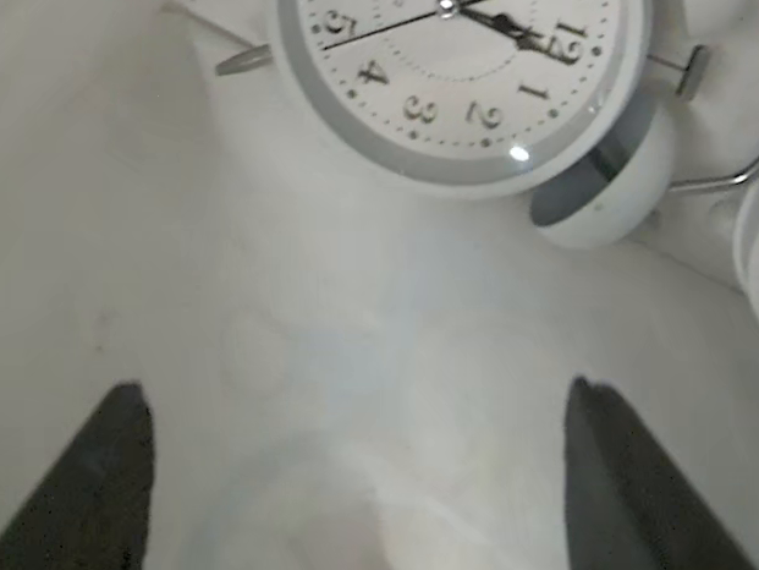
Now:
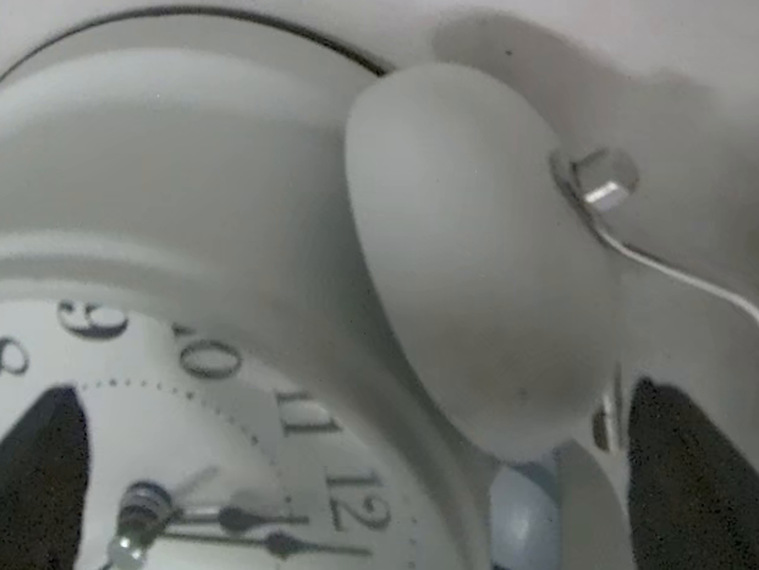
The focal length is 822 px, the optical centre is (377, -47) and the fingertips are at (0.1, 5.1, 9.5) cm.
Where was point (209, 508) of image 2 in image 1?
[488, 12]
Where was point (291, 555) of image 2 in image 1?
[523, 52]
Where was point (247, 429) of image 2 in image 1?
out of view
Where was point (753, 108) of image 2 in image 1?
out of view
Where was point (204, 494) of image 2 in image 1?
[485, 7]
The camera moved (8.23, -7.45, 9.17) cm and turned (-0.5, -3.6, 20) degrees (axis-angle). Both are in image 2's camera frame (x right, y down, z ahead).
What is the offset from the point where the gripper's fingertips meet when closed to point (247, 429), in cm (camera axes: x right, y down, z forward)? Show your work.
In image 1: out of view, so can't triangulate
Depth: about 12.0 cm
Right of the camera: about -1.9 cm
Down from the camera: about 6.5 cm
From the fingertips = (right, down, depth) - fingertips = (-1.9, 6.5, 12.0) - (0.1, 5.1, 9.5) = (-2.0, 1.4, 2.5) cm
Between the fingers? no
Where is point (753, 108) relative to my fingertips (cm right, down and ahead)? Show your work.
In image 1: out of view, so can't triangulate
Depth: about 12.6 cm
Right of the camera: about 5.8 cm
Down from the camera: about 2.2 cm
From the fingertips = (right, down, depth) - fingertips = (5.8, 2.2, 12.6) - (0.1, 5.1, 9.5) = (5.7, -2.9, 3.1) cm
Between the fingers? no
